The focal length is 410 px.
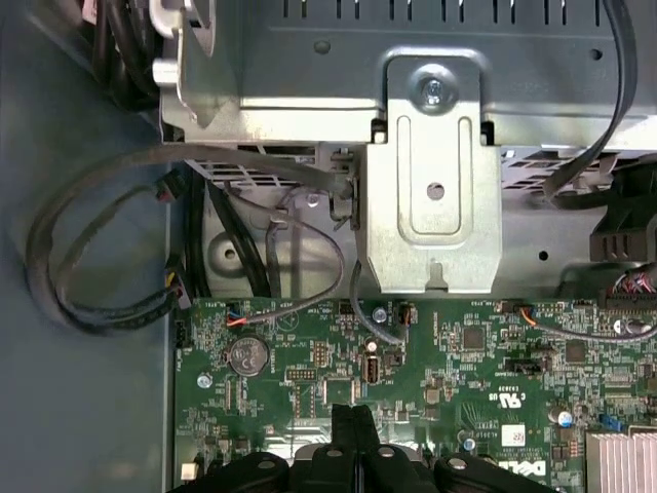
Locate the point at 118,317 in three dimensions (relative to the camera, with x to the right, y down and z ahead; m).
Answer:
(-0.076, 0.024, 0.146)

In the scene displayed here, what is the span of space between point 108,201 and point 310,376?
0.134 meters

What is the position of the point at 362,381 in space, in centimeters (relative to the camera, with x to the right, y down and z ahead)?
(1.9, 7.1, 22.2)

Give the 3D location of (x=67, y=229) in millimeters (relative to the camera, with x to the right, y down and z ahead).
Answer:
(-78, -6, 119)

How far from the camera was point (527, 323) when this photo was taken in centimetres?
22.5

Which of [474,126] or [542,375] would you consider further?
[542,375]

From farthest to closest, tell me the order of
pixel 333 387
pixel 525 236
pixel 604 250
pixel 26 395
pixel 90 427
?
pixel 525 236 > pixel 333 387 > pixel 604 250 > pixel 90 427 > pixel 26 395

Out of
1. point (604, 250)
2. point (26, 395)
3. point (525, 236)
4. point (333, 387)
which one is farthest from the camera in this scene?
point (525, 236)

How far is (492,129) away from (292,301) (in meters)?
0.131

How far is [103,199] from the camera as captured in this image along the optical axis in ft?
0.460

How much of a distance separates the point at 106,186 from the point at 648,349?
28.4cm

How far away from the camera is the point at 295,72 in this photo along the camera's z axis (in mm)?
144

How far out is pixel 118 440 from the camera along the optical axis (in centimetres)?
16.3

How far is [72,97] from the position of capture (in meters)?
0.132

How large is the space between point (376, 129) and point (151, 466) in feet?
0.615

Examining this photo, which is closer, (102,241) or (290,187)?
(102,241)

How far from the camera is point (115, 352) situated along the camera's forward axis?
0.161 metres

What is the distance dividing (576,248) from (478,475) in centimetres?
19.3

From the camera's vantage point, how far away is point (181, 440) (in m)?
0.217

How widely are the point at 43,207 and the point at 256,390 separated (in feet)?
0.481

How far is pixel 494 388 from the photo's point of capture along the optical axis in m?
0.223

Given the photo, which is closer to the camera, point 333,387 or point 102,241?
point 102,241

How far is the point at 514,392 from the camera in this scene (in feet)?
0.734
